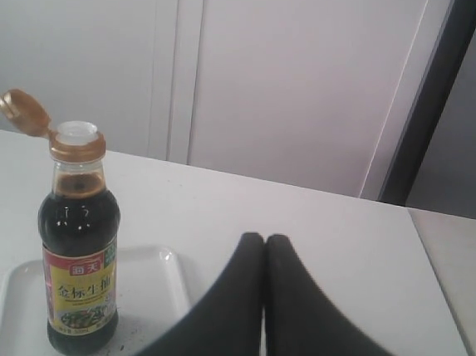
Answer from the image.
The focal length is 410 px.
the white spout along-axis offset from fingertips - 22 centimeters
tool-frame planar fingertip move to the white tray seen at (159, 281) - Left: 13 centimeters, then down: 26 centimeters
L/R of the white spout w.r.t. gripper - Left
end effector approach distance the soy sauce bottle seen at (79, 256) - 20 centimeters
the white tray distance from lens - 52 centimeters
sideways move to the soy sauce bottle - Left: 16 centimeters
